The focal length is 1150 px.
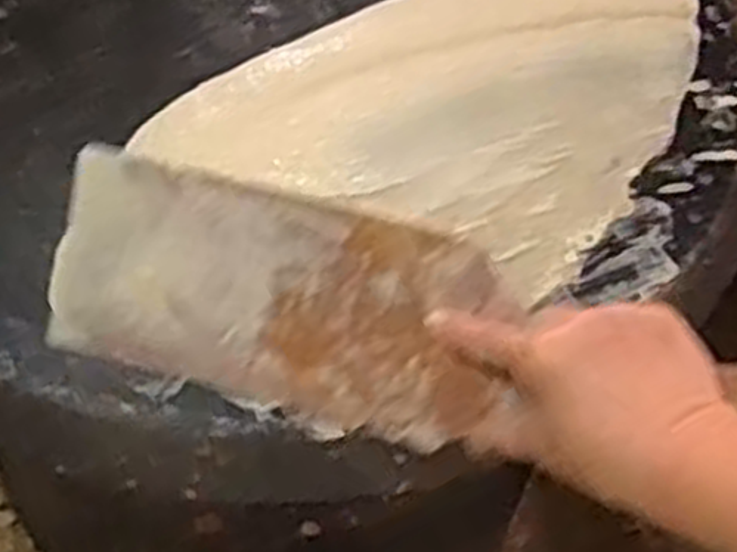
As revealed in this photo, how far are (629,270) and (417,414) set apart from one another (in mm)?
163

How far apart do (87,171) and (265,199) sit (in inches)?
3.66

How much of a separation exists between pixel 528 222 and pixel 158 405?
228 mm

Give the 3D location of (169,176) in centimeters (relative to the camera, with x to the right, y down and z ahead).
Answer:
(-10.1, -5.1, 58.3)

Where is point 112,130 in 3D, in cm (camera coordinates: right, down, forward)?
(-14.7, -8.4, 65.8)

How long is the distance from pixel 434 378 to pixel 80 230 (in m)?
0.20

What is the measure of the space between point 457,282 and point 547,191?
13.7 centimetres

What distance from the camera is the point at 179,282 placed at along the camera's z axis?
59.1 centimetres

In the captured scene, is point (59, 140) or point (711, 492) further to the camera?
point (59, 140)

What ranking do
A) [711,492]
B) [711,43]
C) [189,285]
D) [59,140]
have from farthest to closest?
[711,43] > [59,140] > [189,285] > [711,492]

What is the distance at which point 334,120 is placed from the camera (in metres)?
0.67

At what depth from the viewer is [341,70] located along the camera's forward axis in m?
0.69

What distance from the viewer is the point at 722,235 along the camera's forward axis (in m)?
0.67

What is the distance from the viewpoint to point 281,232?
57.7 centimetres

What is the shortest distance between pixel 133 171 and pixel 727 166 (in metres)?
0.35

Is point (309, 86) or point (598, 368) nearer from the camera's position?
point (598, 368)

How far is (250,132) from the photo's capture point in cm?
66.4

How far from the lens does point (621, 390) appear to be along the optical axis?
46.6 cm

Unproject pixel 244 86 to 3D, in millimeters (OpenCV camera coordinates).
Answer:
(-74, -113, 677)

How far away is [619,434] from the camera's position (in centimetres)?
46.7

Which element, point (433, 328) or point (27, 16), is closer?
point (433, 328)

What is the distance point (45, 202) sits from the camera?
24.97 inches

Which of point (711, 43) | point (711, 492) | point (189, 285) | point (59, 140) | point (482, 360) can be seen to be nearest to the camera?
point (711, 492)
